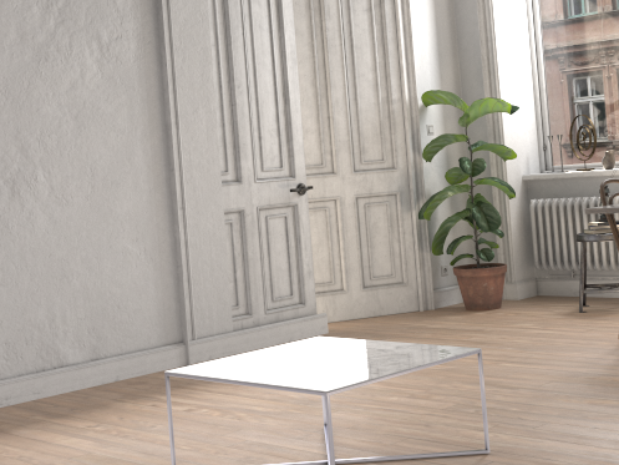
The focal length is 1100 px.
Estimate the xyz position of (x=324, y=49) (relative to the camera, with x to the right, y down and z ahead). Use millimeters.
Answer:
(110, -1338, 8013)

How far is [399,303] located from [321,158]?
4.01 feet

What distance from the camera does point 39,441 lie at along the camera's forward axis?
4951 millimetres

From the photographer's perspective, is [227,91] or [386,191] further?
[386,191]

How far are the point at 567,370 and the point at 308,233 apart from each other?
2338 mm

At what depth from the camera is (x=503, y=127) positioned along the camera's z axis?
8521 millimetres

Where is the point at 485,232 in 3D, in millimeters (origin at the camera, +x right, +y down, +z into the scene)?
(1250, -5, 7965)

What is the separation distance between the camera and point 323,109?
26.3ft

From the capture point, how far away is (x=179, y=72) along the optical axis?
6710 millimetres

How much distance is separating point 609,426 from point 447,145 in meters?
3.96

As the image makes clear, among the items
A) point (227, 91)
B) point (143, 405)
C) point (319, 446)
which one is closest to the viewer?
point (319, 446)

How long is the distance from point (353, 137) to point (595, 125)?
1.92m

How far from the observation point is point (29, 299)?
19.5 ft

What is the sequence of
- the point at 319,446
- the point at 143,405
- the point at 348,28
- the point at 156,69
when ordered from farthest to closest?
the point at 348,28 → the point at 156,69 → the point at 143,405 → the point at 319,446

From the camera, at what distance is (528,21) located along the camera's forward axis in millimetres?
8789

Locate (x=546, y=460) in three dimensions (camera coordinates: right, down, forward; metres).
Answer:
(0.85, 0.82, 4.10)

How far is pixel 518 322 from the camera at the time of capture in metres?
7.45

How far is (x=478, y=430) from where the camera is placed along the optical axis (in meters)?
4.61

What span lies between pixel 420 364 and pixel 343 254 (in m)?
4.12

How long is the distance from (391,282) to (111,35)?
9.88ft

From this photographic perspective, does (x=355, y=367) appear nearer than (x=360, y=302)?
Yes

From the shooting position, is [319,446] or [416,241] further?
[416,241]

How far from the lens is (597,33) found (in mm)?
8440
